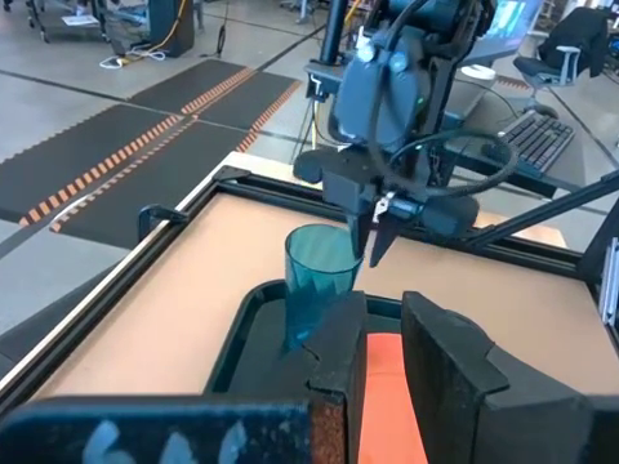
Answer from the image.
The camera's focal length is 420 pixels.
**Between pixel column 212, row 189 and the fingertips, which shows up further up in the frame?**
pixel column 212, row 189

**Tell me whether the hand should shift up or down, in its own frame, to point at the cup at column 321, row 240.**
down

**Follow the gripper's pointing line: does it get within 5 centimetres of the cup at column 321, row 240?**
no

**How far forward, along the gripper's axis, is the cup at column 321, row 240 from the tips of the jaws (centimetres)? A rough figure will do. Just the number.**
38

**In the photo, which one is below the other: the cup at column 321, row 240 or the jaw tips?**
the jaw tips

